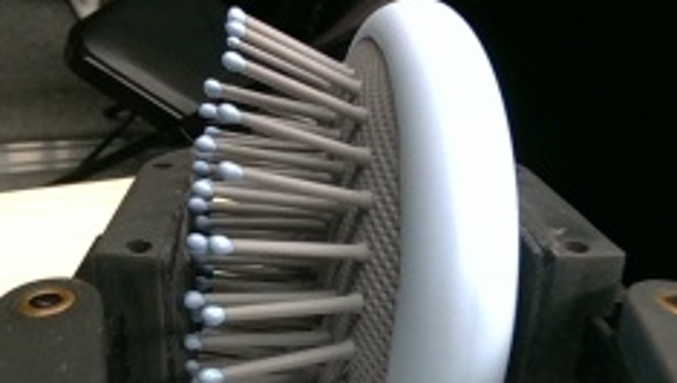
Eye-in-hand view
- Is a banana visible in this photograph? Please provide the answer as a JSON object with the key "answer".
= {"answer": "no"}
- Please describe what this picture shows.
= The picture shows a pale hairbrush with grey, blue-tipped bristles positioned between the dark jaws of a gripper, with a dark background on the right and a pale surface on the left.
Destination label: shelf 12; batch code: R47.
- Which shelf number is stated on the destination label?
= The destination label states shelf 12.
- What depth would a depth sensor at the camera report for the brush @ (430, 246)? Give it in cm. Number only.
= 7.7
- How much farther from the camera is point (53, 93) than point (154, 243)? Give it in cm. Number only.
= 133.9
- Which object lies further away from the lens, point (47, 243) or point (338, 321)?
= point (47, 243)
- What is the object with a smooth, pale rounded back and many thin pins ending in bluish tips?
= It is a hairbrush.
